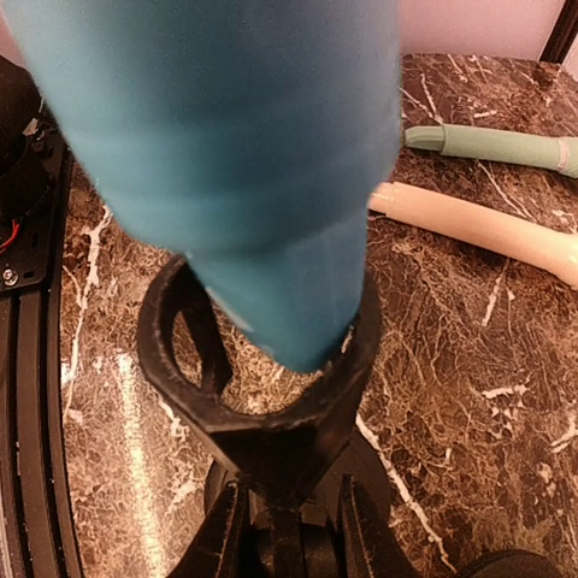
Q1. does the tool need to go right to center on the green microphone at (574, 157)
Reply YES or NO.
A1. YES

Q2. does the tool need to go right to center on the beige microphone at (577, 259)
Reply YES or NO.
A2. YES

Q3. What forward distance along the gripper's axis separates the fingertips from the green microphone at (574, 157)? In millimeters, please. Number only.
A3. 309

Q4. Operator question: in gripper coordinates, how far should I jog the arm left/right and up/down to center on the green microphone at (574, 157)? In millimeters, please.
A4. 291 to the right; 63 up

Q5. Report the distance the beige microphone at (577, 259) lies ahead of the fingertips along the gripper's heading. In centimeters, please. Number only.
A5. 20.3

